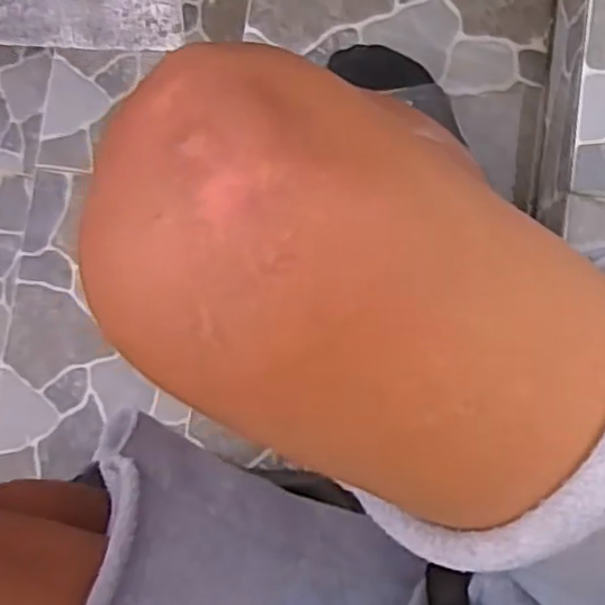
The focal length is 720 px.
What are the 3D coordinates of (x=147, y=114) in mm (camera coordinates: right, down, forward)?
(-41, -52, 191)

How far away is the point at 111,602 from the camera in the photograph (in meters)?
0.297

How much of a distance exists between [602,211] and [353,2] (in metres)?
0.336

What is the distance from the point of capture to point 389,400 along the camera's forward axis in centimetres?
19.4

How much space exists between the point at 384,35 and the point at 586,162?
270 mm

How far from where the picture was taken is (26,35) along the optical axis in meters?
0.210

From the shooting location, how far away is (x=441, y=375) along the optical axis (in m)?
0.195

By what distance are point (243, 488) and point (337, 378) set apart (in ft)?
0.809

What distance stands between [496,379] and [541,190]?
1.596ft

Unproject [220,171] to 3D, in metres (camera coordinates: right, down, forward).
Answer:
(-0.020, -0.034, 0.178)

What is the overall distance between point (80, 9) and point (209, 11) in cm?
74.6

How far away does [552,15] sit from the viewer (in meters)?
0.637

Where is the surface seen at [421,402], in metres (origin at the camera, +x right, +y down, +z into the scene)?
(0.032, 0.025, 0.197)

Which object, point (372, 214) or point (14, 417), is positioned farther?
point (14, 417)

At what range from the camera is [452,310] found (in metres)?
0.193

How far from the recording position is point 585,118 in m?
0.491

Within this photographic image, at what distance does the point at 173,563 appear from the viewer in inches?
13.50

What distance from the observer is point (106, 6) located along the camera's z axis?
20.7cm

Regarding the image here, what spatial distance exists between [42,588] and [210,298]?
0.164 meters
